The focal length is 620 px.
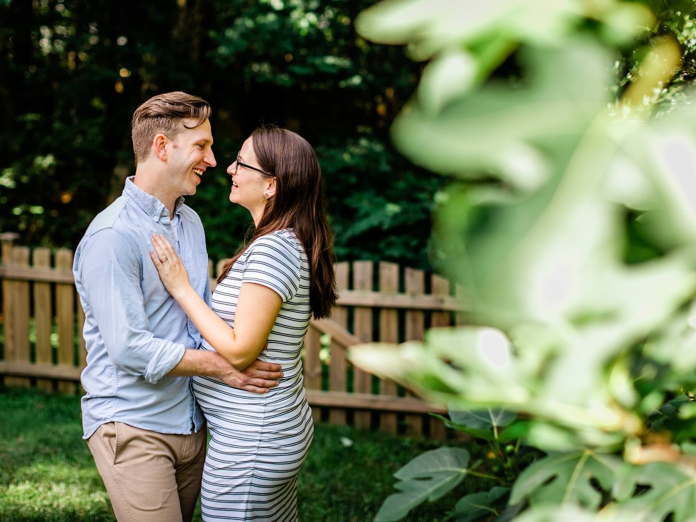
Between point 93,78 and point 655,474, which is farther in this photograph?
point 93,78

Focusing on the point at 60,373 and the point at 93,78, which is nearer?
the point at 60,373

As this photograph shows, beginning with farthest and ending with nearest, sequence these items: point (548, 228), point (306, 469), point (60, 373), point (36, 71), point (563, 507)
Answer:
point (36, 71) → point (60, 373) → point (306, 469) → point (563, 507) → point (548, 228)

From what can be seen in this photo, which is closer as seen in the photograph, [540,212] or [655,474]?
[540,212]

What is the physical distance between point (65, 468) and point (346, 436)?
1.98 m

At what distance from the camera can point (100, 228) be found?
1.90m

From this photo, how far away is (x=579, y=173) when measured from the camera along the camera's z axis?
387 mm

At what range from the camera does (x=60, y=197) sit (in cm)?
814

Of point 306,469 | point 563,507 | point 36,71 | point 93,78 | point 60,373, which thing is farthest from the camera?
point 36,71

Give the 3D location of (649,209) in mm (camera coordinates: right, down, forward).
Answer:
(209, -36, 432)

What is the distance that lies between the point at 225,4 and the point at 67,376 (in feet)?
14.5

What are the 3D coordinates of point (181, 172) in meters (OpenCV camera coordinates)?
(-0.57, -0.31, 2.13)

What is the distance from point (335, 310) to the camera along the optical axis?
5.03 m

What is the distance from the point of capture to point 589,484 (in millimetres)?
602

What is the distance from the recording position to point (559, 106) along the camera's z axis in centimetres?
39

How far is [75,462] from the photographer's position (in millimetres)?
4062

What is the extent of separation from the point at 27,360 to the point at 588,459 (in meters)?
5.99

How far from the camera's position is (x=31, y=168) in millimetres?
7653

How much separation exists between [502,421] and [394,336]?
13.2ft

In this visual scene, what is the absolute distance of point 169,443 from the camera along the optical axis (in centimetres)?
201

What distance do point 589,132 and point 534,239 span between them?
0.08 m

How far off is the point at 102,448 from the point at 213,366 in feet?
1.43

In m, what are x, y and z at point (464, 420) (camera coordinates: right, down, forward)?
(0.19, 0.27, 1.04)
